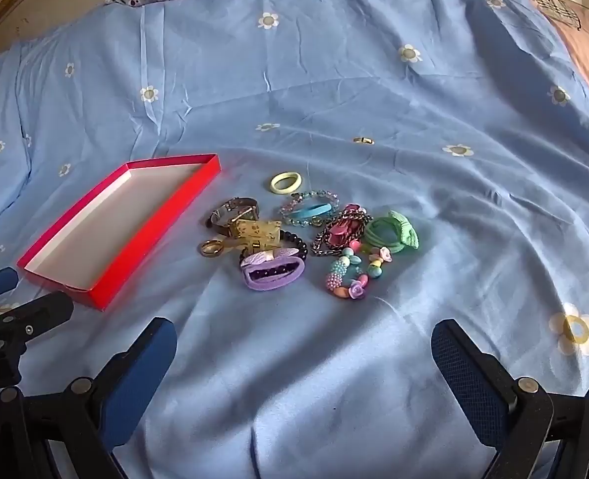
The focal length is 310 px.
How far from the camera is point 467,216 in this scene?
26.2 centimetres

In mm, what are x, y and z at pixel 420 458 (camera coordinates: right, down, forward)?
(66, 118, 122)

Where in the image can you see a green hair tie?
(393, 232)

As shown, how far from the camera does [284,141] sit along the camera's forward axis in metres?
0.463

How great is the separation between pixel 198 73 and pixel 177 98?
76 mm

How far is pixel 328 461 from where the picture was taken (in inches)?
5.20

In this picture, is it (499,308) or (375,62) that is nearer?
(499,308)

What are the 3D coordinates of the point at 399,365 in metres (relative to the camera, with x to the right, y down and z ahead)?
(0.064, 0.077, 0.167)

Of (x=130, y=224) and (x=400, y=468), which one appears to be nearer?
(x=400, y=468)

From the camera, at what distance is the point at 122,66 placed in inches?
22.71

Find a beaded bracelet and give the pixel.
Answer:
(348, 274)

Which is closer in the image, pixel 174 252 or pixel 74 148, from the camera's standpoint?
pixel 174 252

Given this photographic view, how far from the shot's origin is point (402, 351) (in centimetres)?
17.3

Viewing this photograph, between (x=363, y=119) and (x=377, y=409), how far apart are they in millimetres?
465

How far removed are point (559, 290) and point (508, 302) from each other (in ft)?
0.159

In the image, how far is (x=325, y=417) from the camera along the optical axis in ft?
0.499

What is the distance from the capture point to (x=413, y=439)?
5.20 inches

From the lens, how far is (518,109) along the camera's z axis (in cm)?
42.3

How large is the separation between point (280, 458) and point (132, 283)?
21.6cm
